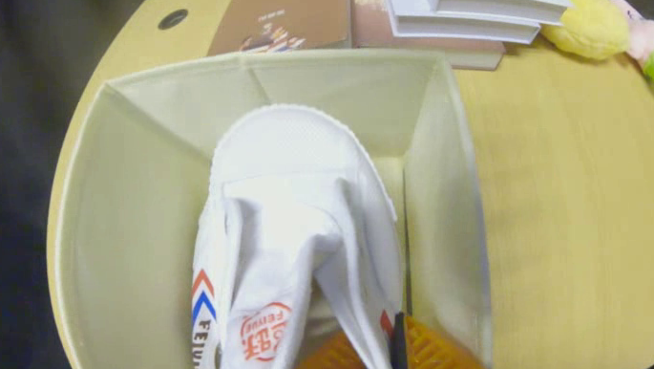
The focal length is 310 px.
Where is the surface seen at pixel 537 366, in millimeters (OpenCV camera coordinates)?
(169, 180, 177)

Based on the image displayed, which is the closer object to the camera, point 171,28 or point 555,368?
point 555,368

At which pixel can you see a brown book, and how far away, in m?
(293,6), 0.289 m

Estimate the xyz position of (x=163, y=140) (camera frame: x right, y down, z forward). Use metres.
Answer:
(-0.128, -0.039, 0.217)

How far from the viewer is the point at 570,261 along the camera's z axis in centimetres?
21.0

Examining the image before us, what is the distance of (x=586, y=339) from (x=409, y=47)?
1.218ft

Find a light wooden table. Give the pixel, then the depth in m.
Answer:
(593, 224), 0.218 m

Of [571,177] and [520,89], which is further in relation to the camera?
[520,89]

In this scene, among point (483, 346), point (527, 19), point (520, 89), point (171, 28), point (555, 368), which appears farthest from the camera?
point (171, 28)

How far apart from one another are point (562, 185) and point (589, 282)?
0.113 metres

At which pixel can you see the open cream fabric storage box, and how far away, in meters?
(126, 224), 0.182 meters

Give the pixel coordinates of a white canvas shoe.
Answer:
(293, 224)

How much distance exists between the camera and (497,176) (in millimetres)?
252

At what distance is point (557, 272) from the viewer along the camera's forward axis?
0.683ft

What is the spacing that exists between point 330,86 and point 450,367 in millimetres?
158

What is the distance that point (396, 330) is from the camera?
0.380 feet

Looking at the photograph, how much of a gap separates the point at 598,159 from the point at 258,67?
1.107 ft

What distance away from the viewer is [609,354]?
16.0 centimetres

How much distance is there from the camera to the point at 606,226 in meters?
0.213

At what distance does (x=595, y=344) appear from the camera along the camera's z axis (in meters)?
0.170

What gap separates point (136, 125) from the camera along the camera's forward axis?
189 mm
